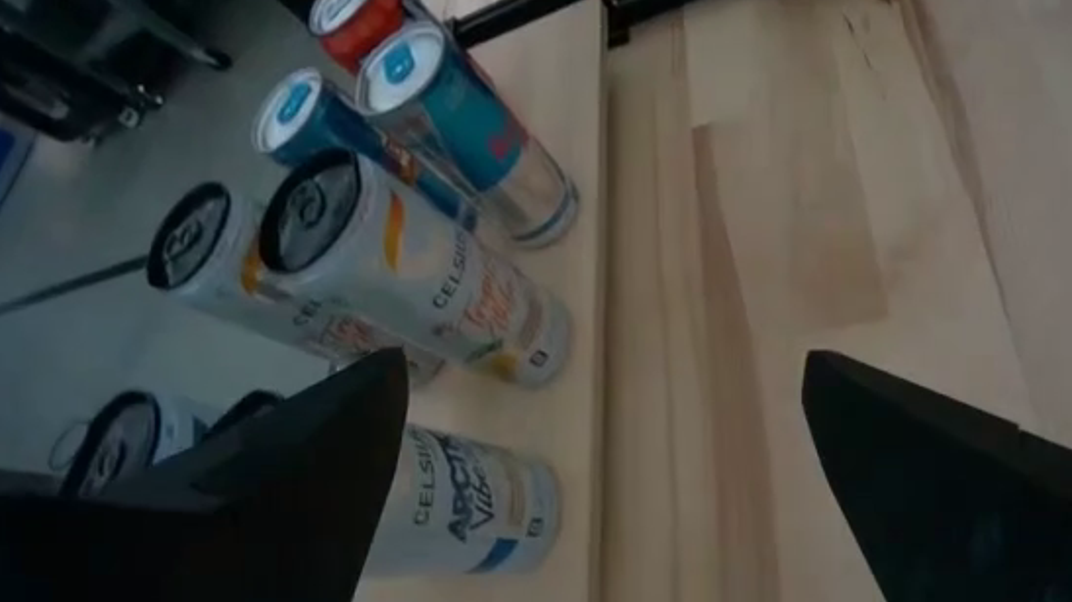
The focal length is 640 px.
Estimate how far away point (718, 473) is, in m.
0.32
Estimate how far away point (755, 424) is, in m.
0.32
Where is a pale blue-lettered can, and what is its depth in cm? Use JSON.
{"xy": [308, 122], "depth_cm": 31.6}
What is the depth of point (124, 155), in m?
2.88
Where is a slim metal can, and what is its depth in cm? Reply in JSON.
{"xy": [202, 267], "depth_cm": 26.4}
